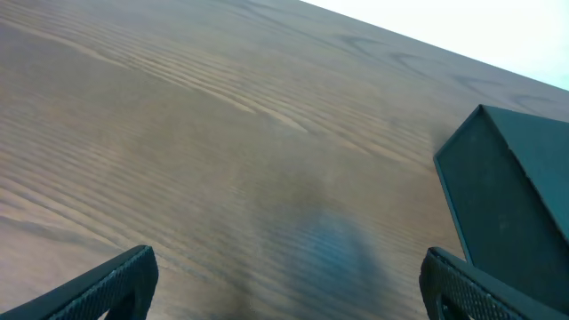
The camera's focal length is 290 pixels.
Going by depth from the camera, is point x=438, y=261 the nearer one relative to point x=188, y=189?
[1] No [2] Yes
[2]
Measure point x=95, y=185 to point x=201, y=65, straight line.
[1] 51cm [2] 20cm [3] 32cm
[2]
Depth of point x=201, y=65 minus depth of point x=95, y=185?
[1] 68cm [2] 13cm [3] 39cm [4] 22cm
[2]
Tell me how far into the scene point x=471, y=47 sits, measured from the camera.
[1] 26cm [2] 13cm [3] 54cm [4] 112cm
[3]
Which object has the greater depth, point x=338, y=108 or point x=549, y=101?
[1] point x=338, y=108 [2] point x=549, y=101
[2]
